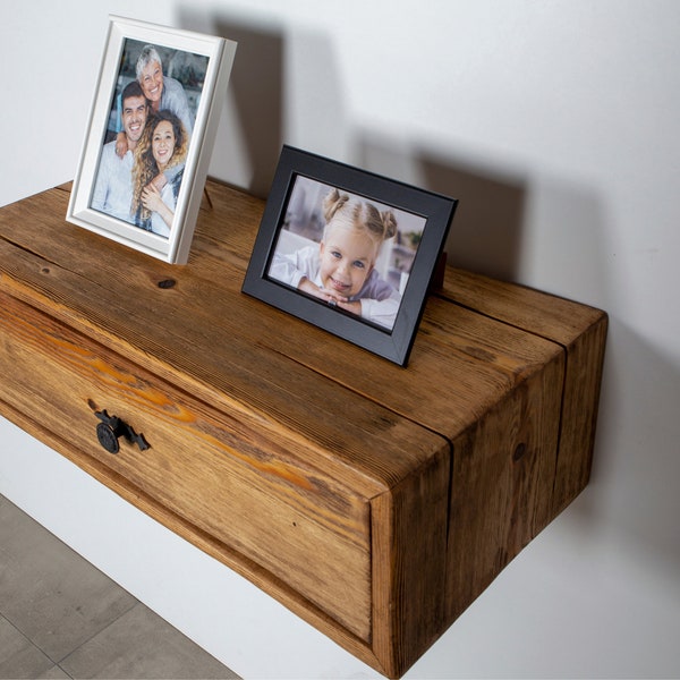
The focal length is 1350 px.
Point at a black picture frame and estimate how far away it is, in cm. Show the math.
Position in the image: (307, 227)
Endpoints: (271, 193), (423, 299)
Apparent size = sqrt((423 - 271)^2 + (299 - 193)^2) = 185 px
Real size: about 19.2 cm
Distance = focal length * real size / apparent size = 1350 * 19.2 / 185 = 140.1 cm
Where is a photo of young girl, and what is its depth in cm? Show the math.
Position in the image: (346, 251)
Endpoints: (286, 214), (405, 286)
Apparent size = sqrt((405 - 286)^2 + (286 - 214)^2) = 139 px
Real size: about 14.4 cm
Distance = focal length * real size / apparent size = 1350 * 14.4 / 139 = 139.9 cm
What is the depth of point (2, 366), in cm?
163.5
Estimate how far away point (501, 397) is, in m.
1.314
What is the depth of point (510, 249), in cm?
148.9
